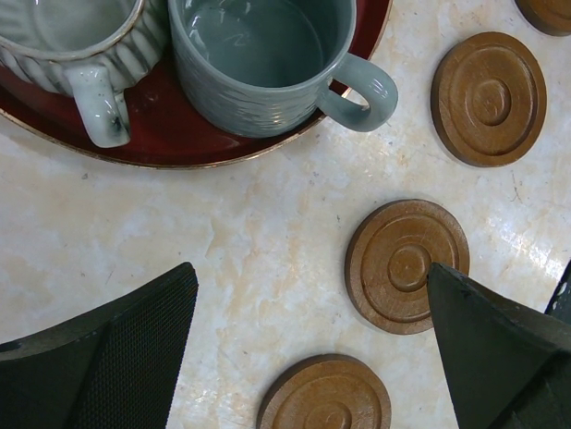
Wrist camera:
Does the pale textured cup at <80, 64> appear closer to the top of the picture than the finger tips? Yes.
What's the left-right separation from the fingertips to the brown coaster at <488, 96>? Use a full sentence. Measured left/right from the fingertips, the brown coaster at <488, 96> sits 14.7cm right.
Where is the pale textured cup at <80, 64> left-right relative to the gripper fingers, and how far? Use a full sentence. Relative to the jaws, the side-to-side position of the pale textured cup at <80, 64> is 10.7cm left.
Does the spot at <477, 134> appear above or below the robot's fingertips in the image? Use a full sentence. In the image, the spot at <477, 134> is above the robot's fingertips.
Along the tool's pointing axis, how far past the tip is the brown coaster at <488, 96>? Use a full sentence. The approach-axis offset between the TCP and the brown coaster at <488, 96> is 21.3cm.
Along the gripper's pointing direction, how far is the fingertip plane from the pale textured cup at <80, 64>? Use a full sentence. Along the gripper's pointing direction, the pale textured cup at <80, 64> lies ahead of the fingertips by 9.3cm.
